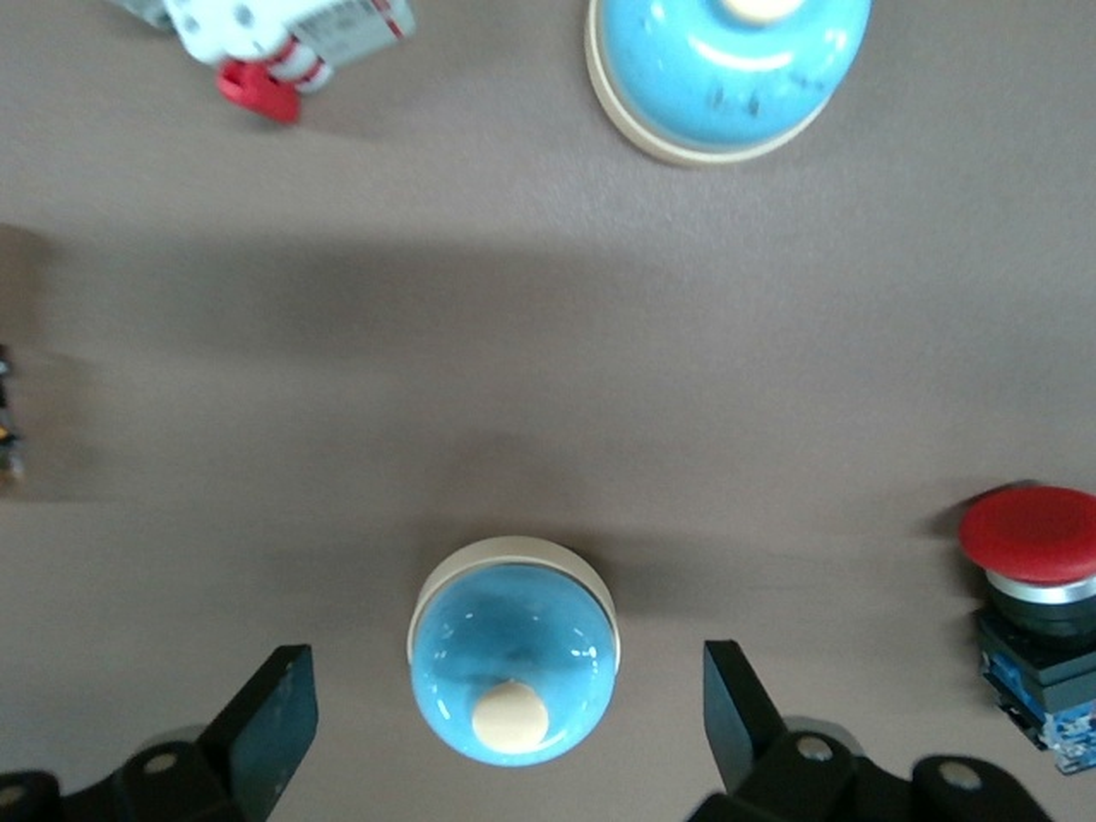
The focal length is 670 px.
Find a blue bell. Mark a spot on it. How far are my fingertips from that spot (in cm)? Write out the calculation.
Where the fingertips would meet: at (508, 655), depth: about 16.4 cm
Blue bell: at (706, 81), depth: about 13.9 cm
Forward = object depth - fingertip depth = 13.9 - 16.4 = -2.5 cm
Right of the fingertips: about 4.3 cm
Down from the fingertips: about -13.0 cm
Distance = sqrt(forward^2 + right^2 + down^2) = sqrt((-2.5)^2 + 4.3^2 + (-13.0)^2) = 13.9 cm
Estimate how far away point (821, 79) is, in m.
0.142
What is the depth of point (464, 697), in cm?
17.4
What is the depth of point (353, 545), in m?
0.200
